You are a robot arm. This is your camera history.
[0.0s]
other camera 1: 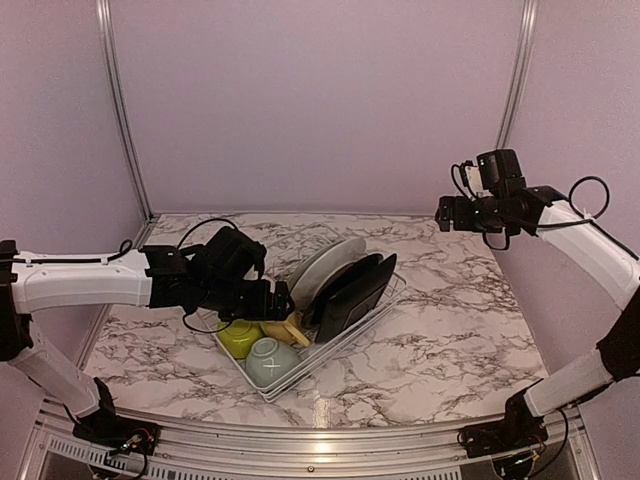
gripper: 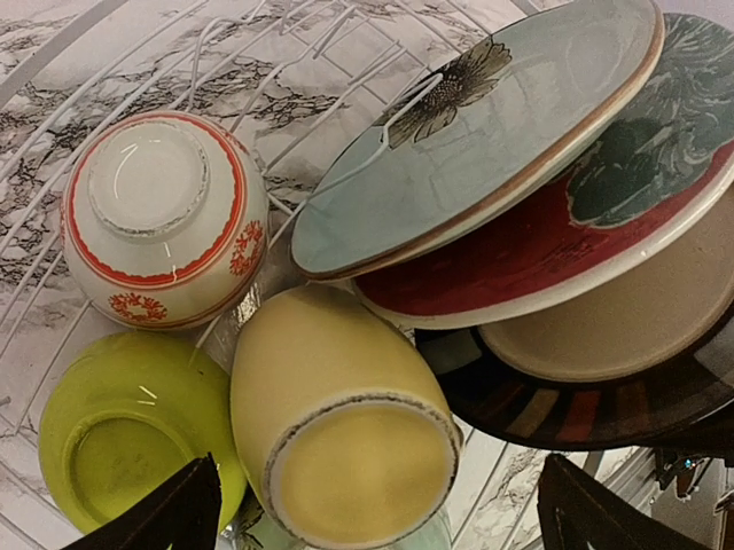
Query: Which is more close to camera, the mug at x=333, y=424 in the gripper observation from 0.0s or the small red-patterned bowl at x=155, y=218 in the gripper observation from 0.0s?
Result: Pretty sure it's the mug.
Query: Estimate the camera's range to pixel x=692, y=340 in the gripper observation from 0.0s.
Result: Looks like 10.7 cm.
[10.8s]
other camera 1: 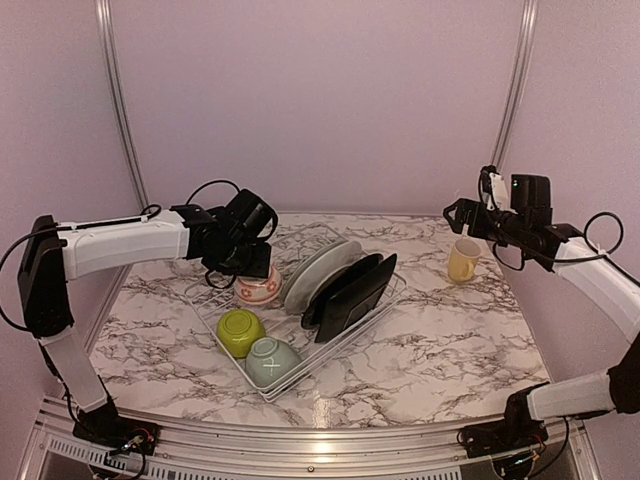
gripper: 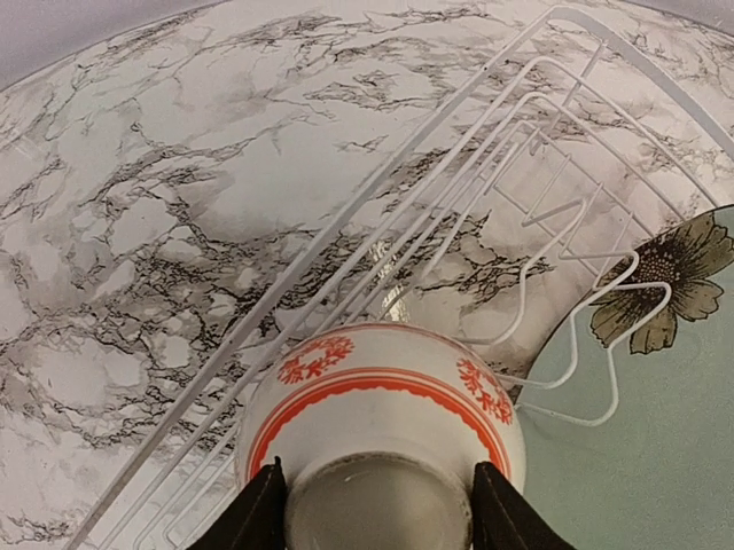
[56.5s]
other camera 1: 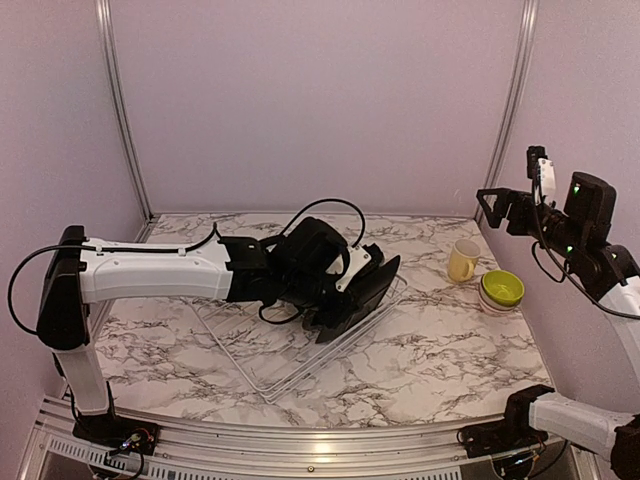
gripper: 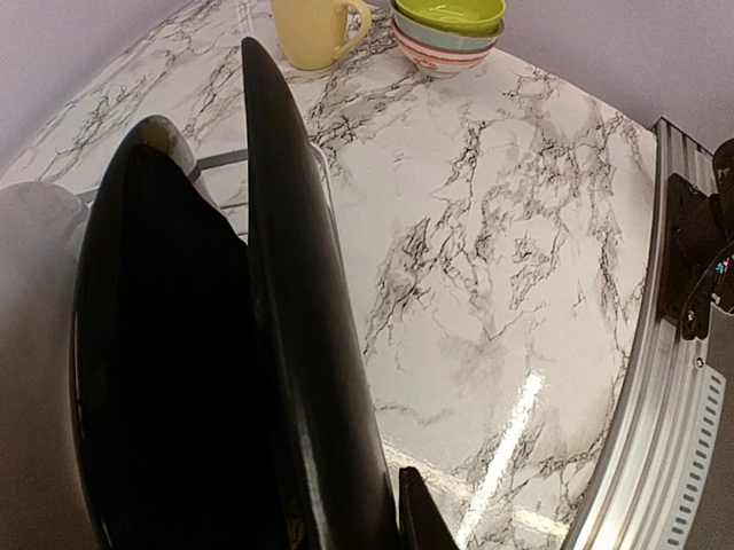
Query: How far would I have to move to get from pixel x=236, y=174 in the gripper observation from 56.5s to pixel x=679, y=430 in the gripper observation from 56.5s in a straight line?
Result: Around 46.0 cm.
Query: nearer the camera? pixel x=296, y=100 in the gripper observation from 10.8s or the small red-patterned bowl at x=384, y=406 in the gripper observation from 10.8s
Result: the small red-patterned bowl at x=384, y=406 in the gripper observation from 10.8s
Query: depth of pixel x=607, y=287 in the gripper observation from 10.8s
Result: 20.4 cm or so.
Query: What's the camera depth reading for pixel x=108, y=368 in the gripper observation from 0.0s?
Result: Maybe 12.3 cm.
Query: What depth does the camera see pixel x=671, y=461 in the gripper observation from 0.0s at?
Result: Somewhere near 34.7 cm.
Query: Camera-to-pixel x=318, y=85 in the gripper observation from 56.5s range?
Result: Roughly 37.3 cm.
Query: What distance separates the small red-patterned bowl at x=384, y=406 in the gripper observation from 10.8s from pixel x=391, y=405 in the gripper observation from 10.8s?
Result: I'd say 0.2 cm.
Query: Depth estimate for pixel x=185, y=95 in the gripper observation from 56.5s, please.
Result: It's 36.4 cm away.
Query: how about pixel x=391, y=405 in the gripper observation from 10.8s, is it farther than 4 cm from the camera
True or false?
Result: True
